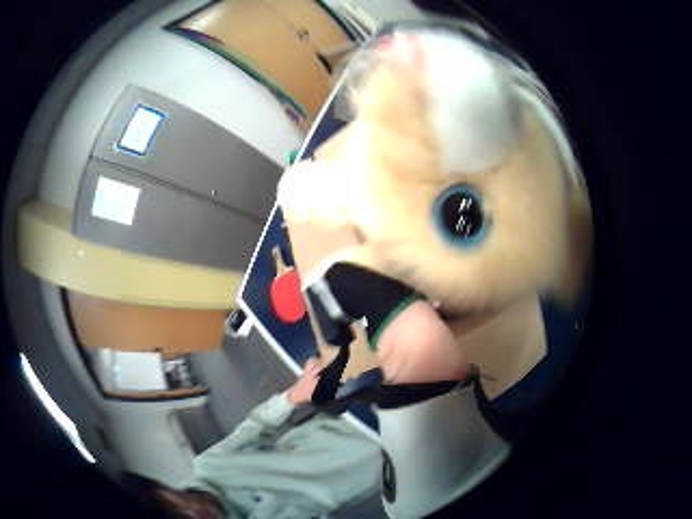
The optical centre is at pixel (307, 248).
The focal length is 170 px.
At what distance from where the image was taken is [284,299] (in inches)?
18.41
